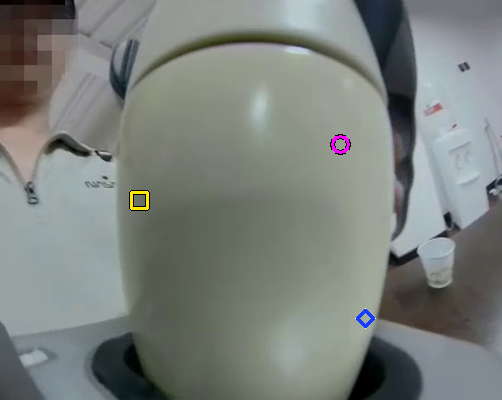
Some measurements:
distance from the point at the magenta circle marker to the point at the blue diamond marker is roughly 0.05 m
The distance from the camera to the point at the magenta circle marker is 0.04 m.
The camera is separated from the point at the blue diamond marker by 0.04 m.
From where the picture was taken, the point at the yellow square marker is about 0.05 m away.
